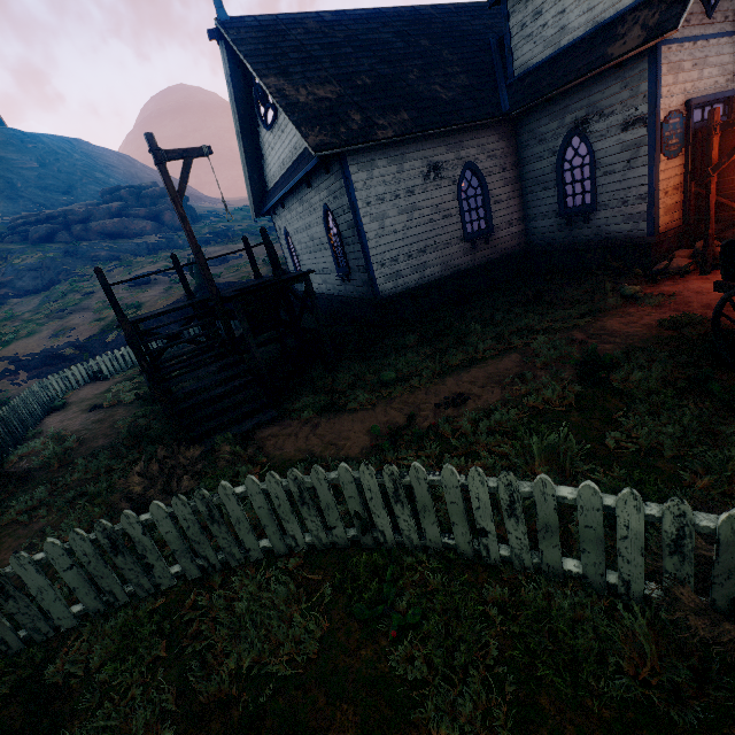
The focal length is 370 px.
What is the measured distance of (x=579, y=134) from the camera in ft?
32.3

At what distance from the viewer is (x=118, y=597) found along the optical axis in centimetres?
385

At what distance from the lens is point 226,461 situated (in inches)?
223

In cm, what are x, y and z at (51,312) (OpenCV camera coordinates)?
(-2077, -358, 2412)

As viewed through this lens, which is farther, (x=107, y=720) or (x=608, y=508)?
(x=107, y=720)

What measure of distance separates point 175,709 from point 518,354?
684 centimetres

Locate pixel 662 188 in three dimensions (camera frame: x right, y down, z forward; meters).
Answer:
(7.17, -4.35, 8.95)

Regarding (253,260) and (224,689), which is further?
(253,260)

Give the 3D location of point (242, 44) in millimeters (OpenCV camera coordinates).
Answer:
(-3761, -9759, 11094)

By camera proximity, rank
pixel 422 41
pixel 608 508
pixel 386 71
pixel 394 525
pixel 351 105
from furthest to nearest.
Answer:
1. pixel 422 41
2. pixel 386 71
3. pixel 351 105
4. pixel 394 525
5. pixel 608 508

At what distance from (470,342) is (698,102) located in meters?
7.94

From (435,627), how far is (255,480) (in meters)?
2.02

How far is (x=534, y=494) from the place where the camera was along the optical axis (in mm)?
2697

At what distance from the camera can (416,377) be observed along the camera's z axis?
7172 mm

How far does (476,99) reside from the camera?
35.8ft

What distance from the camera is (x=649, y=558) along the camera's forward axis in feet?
9.32

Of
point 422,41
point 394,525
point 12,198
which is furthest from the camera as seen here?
point 12,198

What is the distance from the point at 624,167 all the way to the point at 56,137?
84.6 m

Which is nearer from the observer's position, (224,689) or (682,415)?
(224,689)

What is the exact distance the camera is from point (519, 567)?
3.08m

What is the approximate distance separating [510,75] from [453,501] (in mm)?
13133

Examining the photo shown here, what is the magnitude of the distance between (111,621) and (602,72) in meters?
13.8

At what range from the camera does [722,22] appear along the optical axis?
8.66 meters
